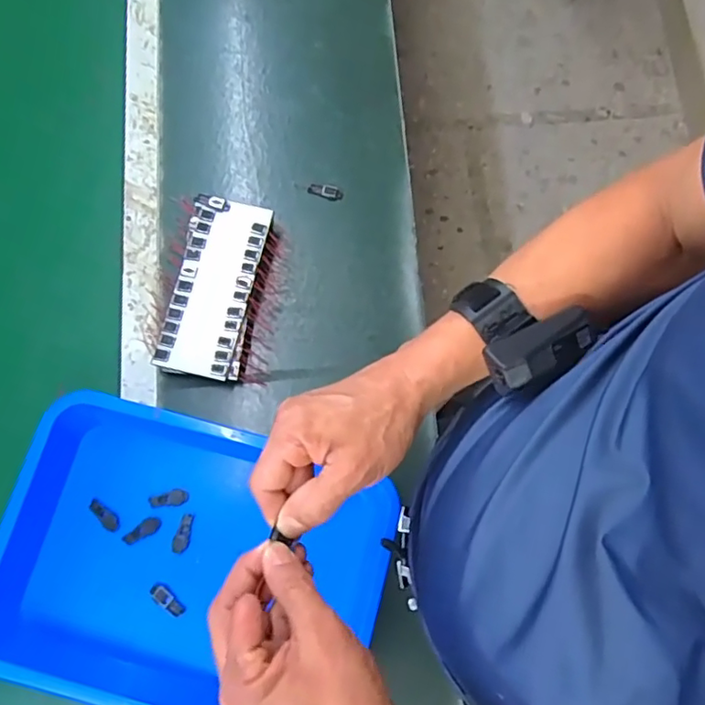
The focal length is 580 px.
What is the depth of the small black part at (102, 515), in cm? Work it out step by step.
Edges: (91, 502), (118, 529)
Actual size ≈ 3.9 cm
Size in pixels = √((118 − 91)² + (529 − 502)²) = 38 px
Depth = focal length × actual size ÷ size in pixels = 580 × 3.9 ÷ 38 = 59.5 cm
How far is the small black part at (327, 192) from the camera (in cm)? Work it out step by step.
Edges: (307, 189), (343, 195)
Actual size ≈ 4.3 cm
Size in pixels = √((343 − 307)² + (195 − 189)²) = 36 px
Depth = focal length × actual size ÷ size in pixels = 580 × 4.3 ÷ 36 = 69.3 cm
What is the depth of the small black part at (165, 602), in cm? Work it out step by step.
Edges: (153, 585), (179, 616)
Actual size ≈ 4.0 cm
Size in pixels = √((179 − 153)² + (616 − 585)²) = 40 px
Depth = focal length × actual size ÷ size in pixels = 580 × 4.0 ÷ 40 = 58.0 cm
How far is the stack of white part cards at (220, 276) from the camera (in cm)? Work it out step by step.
Edges: (231, 201), (194, 375)
Actual size ≈ 19.6 cm
Size in pixels = √((231 − 194)² + (375 − 201)²) = 178 px
Depth = focal length × actual size ÷ size in pixels = 580 × 19.6 ÷ 178 = 63.9 cm
